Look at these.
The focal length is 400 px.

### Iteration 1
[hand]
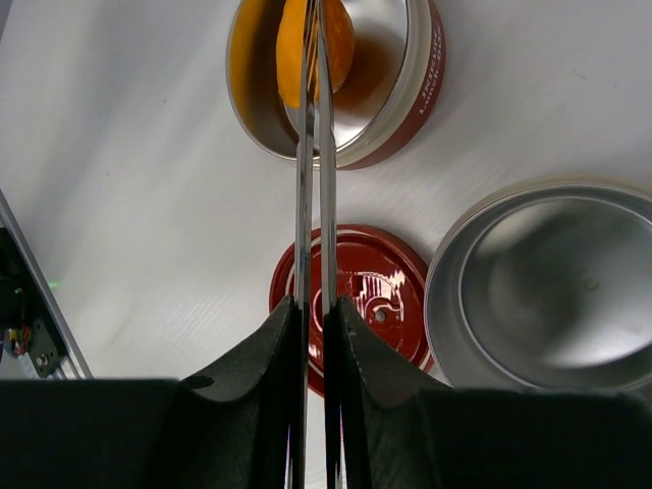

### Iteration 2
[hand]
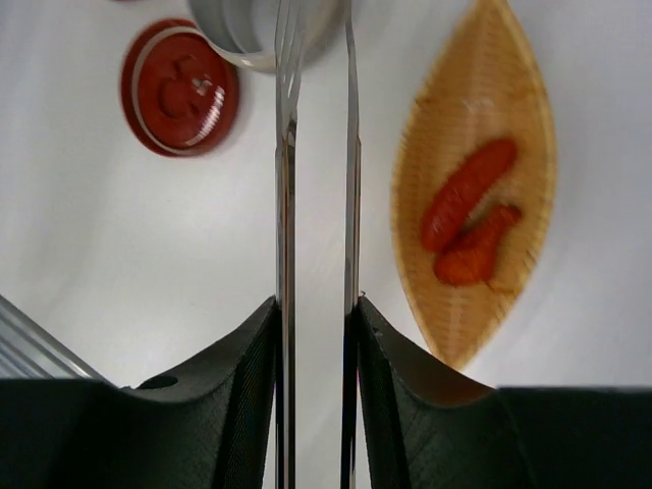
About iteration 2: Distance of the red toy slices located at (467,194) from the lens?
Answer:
around 11 in
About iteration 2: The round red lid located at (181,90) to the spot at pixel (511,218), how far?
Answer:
around 12 in
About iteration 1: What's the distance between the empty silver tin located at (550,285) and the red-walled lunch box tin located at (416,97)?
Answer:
around 4 in
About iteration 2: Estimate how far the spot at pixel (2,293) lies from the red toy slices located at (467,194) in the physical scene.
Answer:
around 22 in
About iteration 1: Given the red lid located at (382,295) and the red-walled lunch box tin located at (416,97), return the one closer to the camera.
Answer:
the red-walled lunch box tin
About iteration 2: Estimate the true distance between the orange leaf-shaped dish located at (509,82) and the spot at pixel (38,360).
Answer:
around 23 in
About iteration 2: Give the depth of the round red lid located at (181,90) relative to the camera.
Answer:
around 14 in
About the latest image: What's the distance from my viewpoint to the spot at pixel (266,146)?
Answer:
around 14 in
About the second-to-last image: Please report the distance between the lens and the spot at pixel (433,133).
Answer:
around 9 in
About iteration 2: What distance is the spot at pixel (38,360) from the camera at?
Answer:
around 19 in
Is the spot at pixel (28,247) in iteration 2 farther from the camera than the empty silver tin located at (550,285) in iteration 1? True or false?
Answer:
true
